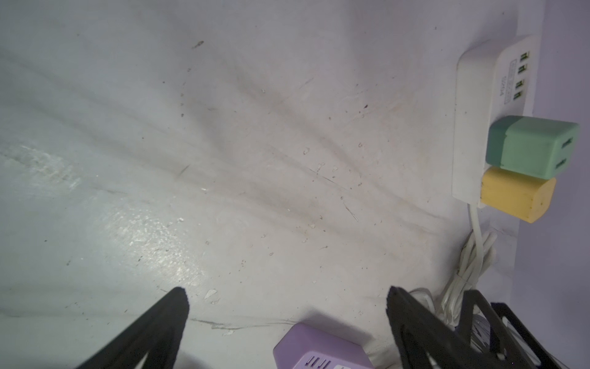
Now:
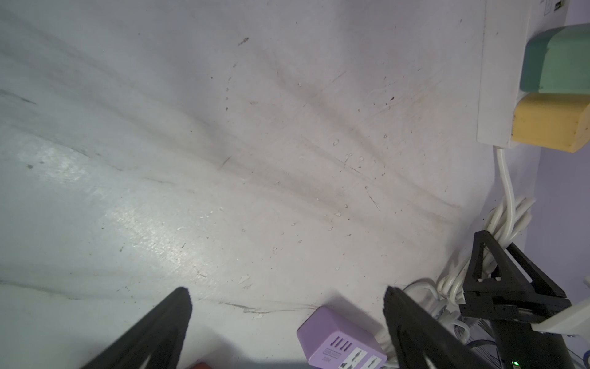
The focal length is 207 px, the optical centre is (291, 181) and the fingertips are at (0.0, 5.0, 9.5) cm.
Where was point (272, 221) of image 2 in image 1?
[239, 232]
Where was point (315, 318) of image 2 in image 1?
[293, 335]
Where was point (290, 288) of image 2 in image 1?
[263, 303]
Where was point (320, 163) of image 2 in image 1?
[289, 172]
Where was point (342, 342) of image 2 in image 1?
[319, 361]
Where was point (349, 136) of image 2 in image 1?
[320, 144]
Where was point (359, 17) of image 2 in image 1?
[325, 22]
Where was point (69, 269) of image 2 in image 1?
[9, 285]
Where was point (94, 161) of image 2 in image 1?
[31, 169]
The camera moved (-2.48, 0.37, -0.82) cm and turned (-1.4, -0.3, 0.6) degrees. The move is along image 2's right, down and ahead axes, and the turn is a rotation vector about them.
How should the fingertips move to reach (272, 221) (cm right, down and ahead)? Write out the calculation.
Same point in image 1: (239, 232)
Lens distortion: small
Corrected for the turn = (239, 232) rotated by (1.4, 0.3, -0.6) degrees = (241, 227)
Disparity in x = 241 - 272 = -31 px
Pixels from centre = 241 - 291 = -50 px
Depth = (focal length * move right - pixels from centre * move ahead) / disparity = (207 * (-2.48) - (-50) * (-0.82)) / (-31) = (-513.36 - 41) / (-31) = -554.36 / (-31) = 17.9 cm
Right of the camera ≈ -1.7 cm
Down from the camera ≈ 3.2 cm
Offset = (right, down, depth) - fingertips = (-1.7, 3.2, 17.9) - (0.0, 5.0, 9.5) = (-1.7, -1.8, 8.4) cm
Between the fingers? no
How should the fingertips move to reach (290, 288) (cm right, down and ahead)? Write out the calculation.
Same point in image 1: (263, 303)
Lens distortion: small
Corrected for the turn = (263, 303) rotated by (1.4, 0.3, -0.6) degrees = (266, 296)
Disparity in x = 266 - 290 = -24 px
Pixels from centre = 266 - 291 = -25 px
Depth = (focal length * move right - pixels from centre * move ahead) / disparity = (207 * (-2.48) - (-25) * (-0.82)) / (-24) = (-513.36 - 20.5) / (-24) = -533.86 / (-24) = 22.2 cm
Right of the camera ≈ -0.2 cm
Down from the camera ≈ 10.8 cm
Offset = (right, down, depth) - fingertips = (-0.2, 10.8, 22.2) - (0.0, 5.0, 9.5) = (-0.2, 5.8, 12.7) cm
Between the fingers? no
